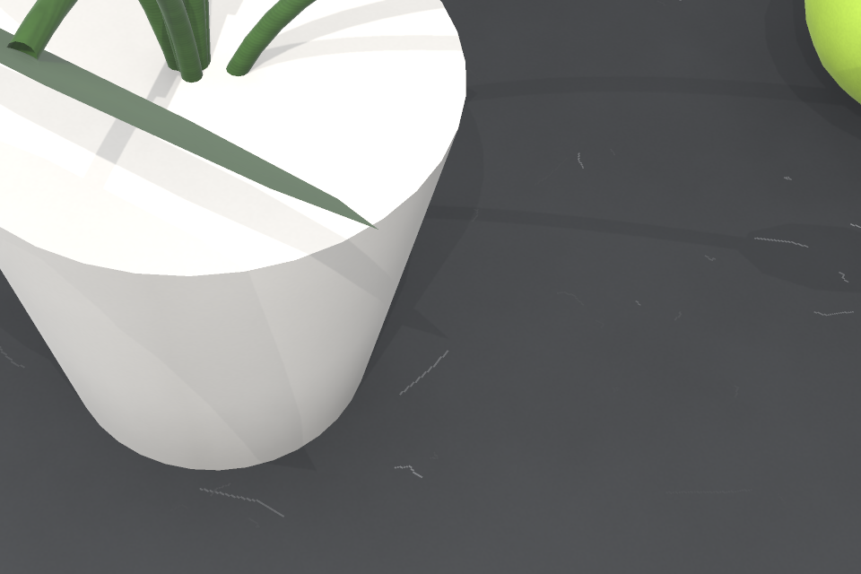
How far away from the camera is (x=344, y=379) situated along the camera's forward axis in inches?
11.15

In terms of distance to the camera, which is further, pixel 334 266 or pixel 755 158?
pixel 755 158

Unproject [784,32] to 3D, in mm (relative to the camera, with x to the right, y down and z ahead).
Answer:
(107, -77, 399)

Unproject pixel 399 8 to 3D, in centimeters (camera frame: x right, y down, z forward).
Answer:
(-0.6, -5.4, 25.7)

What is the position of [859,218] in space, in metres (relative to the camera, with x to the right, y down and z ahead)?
(0.116, -0.018, 0.355)

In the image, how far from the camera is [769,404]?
0.316 m

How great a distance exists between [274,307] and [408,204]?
0.096 feet

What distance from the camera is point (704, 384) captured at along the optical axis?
0.318m

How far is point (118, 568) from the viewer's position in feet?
0.911

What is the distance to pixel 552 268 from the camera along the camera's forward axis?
336mm

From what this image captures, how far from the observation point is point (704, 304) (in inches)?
13.10

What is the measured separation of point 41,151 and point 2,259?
2.2 centimetres

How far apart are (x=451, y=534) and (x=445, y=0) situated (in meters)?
0.177

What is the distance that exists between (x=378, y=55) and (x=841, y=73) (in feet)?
0.536

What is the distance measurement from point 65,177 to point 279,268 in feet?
0.134

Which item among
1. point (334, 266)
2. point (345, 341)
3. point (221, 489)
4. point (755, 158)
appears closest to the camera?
point (334, 266)

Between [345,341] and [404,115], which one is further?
[345,341]

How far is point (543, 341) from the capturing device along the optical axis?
32.2cm

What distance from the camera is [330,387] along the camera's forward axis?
27.9cm

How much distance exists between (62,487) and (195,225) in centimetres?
9.6

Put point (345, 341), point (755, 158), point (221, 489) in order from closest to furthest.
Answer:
1. point (345, 341)
2. point (221, 489)
3. point (755, 158)

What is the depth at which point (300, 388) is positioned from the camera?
10.53 inches
